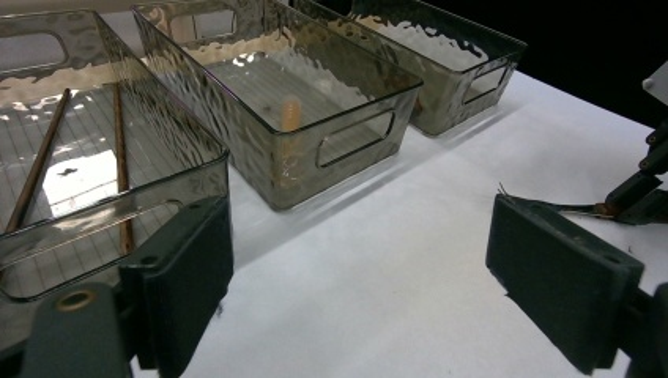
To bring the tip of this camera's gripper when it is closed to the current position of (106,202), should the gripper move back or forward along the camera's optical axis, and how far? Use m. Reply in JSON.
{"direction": "forward", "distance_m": 0.046}

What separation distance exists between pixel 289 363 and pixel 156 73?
1.050 feet

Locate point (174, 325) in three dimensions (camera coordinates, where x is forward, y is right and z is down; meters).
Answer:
(0.067, -0.031, 0.027)

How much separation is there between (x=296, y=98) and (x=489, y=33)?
25.3 cm

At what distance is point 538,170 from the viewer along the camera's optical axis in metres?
0.35

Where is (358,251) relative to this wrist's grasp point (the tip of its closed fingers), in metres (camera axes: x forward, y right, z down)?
(0.137, 0.008, 0.039)

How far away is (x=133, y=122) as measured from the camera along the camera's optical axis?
0.32 meters

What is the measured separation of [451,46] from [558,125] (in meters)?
0.17

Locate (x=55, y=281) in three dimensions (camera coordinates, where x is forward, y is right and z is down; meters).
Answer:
(0.205, -0.167, 0.056)

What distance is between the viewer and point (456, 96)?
34.0 centimetres

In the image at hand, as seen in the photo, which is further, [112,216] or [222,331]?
[222,331]

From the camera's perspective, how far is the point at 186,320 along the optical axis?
0.235 feet

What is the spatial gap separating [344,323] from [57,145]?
0.28m

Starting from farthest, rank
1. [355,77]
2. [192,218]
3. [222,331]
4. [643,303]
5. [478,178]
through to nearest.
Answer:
1. [355,77]
2. [478,178]
3. [222,331]
4. [192,218]
5. [643,303]

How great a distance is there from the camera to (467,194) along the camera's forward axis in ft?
1.02

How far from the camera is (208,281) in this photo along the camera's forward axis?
0.271ft

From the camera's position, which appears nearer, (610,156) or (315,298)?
(315,298)

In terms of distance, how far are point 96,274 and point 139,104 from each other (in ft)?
0.64

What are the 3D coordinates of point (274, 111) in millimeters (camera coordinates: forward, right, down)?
(367, -62, -83)

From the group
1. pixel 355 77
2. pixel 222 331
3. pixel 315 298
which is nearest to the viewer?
pixel 222 331

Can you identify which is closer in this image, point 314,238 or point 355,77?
point 314,238

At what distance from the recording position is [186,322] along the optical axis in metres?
0.07

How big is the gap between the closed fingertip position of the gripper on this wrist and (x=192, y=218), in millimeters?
54

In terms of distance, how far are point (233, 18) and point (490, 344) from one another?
427 mm

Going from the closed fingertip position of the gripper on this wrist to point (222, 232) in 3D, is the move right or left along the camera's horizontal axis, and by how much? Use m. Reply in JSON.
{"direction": "left", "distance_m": 0.040}

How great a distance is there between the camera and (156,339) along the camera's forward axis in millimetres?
66

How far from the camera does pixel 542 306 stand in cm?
7.6
